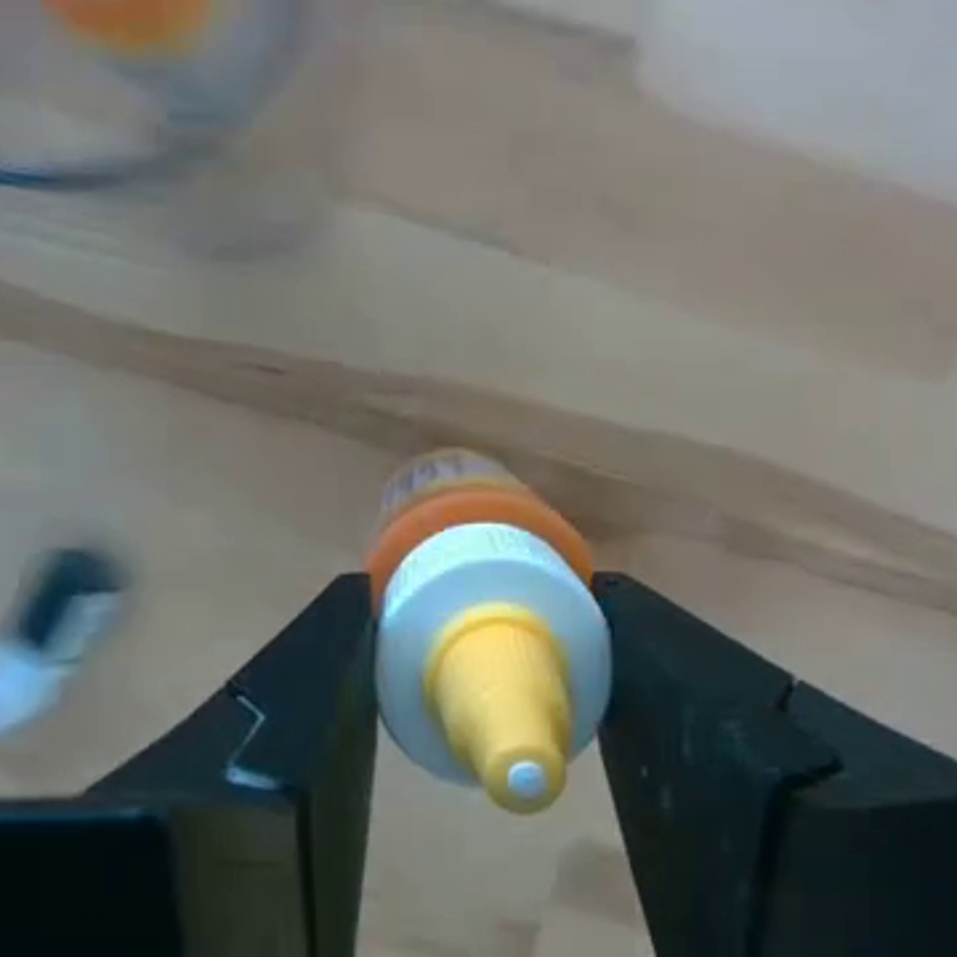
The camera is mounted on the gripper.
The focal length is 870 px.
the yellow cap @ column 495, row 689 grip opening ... 13 millimetres
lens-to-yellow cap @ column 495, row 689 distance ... 83 millimetres
